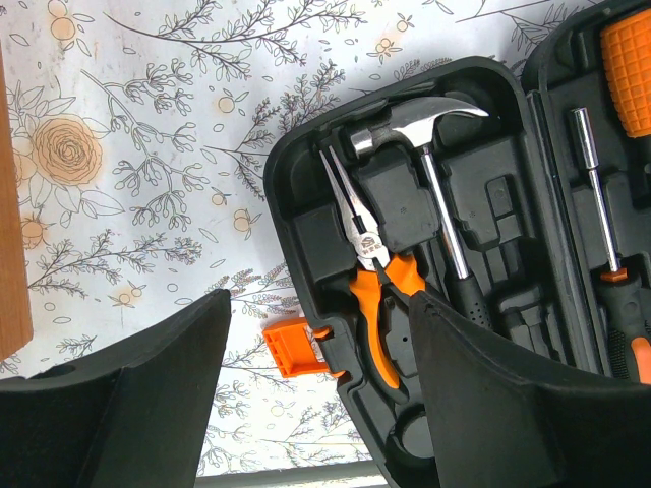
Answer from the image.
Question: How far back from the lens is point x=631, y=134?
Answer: Roughly 21.8 cm.

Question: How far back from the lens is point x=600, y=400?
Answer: Roughly 4.6 cm.

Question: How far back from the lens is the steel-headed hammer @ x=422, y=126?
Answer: Roughly 20.7 cm.

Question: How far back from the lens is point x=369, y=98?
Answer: Roughly 19.5 cm.

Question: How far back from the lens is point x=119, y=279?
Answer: Roughly 24.5 cm.

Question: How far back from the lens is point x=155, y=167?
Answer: Roughly 23.0 cm.

